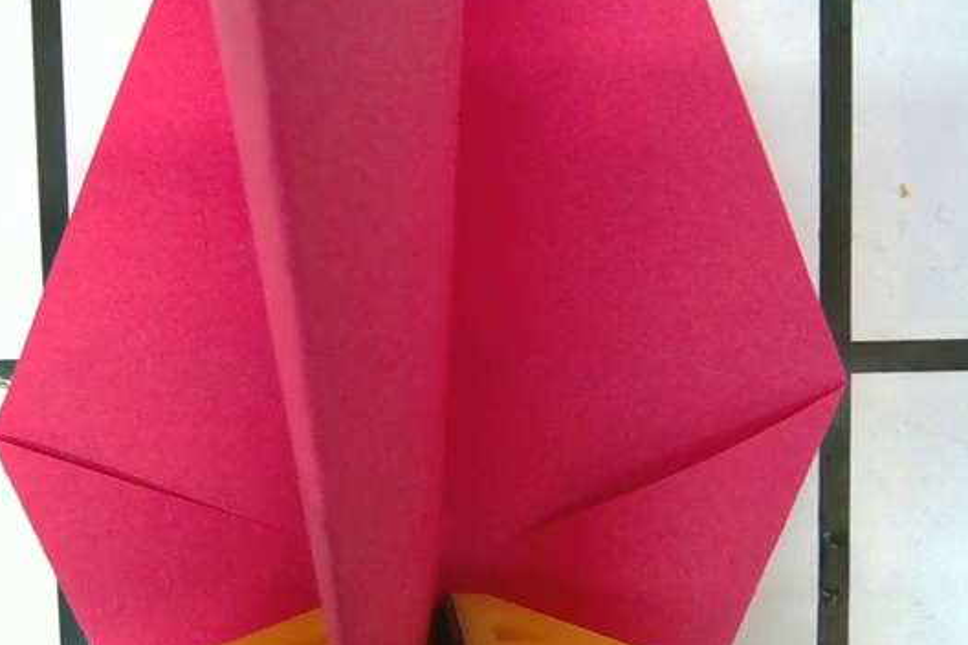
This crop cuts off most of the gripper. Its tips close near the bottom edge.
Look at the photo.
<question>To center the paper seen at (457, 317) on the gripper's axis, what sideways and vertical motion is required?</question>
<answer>Right: 5 millimeters; up: 39 millimeters.</answer>
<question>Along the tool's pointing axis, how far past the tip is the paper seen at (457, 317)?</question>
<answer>13 millimeters.</answer>
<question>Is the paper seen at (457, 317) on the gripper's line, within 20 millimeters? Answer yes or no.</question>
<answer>no</answer>
